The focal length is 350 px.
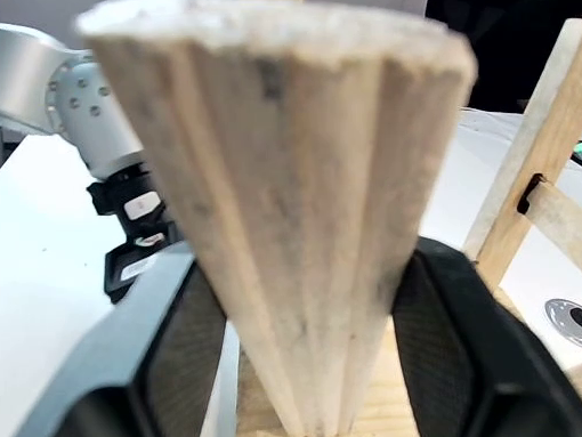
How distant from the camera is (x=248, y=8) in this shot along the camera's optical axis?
52 mm

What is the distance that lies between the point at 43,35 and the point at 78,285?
173mm

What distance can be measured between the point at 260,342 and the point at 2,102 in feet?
0.730

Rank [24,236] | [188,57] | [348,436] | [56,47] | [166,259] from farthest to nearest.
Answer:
[24,236]
[56,47]
[348,436]
[166,259]
[188,57]

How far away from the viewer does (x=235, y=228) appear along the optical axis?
6.1cm

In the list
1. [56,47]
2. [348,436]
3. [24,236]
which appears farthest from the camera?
[24,236]

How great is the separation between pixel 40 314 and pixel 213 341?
0.241 metres

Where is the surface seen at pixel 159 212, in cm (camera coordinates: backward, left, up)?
(-22.4, 8.4, 0.4)

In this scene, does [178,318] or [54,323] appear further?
[54,323]

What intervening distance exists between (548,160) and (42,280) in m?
0.354

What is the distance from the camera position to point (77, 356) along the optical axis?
55 millimetres

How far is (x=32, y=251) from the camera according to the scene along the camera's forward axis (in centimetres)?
29.6

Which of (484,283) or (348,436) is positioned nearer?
(484,283)

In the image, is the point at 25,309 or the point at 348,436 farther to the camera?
the point at 25,309

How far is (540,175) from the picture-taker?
18.8 centimetres

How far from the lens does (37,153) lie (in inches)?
16.36

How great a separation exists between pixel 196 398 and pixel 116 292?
0.548 ft

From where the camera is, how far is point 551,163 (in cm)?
18.7

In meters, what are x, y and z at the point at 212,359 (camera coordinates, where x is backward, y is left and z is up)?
(-0.076, 0.017, -0.031)

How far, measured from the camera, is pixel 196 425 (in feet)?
0.226

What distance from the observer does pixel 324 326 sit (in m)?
0.082

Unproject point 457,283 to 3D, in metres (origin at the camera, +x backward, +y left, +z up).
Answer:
(-0.063, -0.031, -0.012)

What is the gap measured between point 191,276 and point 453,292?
0.049 metres
